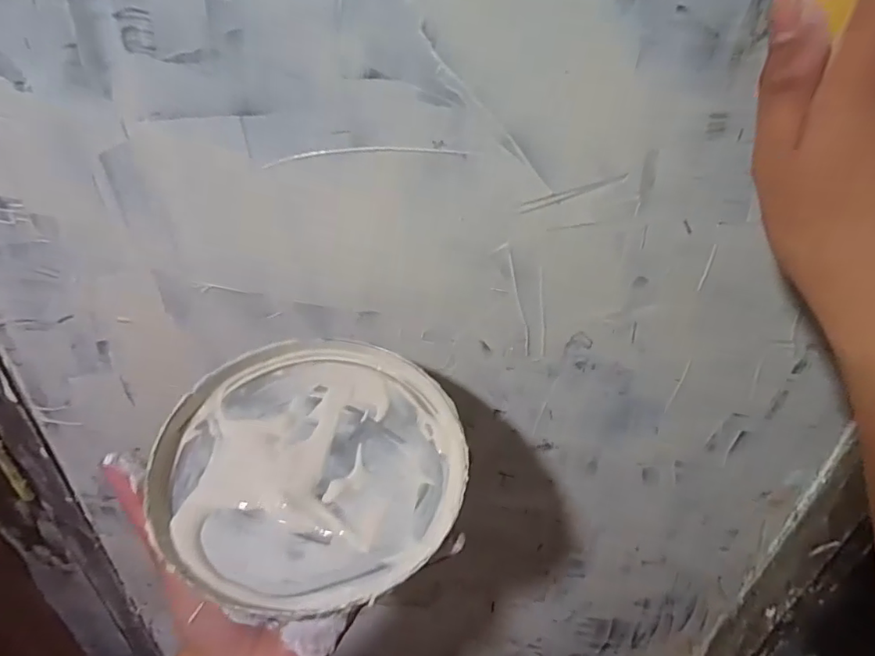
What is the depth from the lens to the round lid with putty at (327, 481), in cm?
27.6
